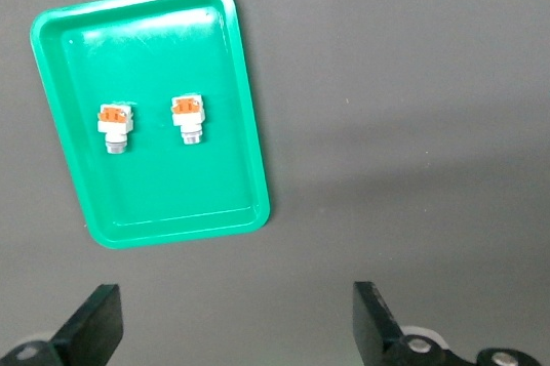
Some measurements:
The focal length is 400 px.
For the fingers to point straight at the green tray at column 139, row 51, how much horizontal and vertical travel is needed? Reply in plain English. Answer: The gripper is lined up with the green tray at column 139, row 51 once it moves 6.1 in to the left and 6.8 in up.
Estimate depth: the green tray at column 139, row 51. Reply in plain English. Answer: Measured from the camera, the green tray at column 139, row 51 is 20.6 in away.
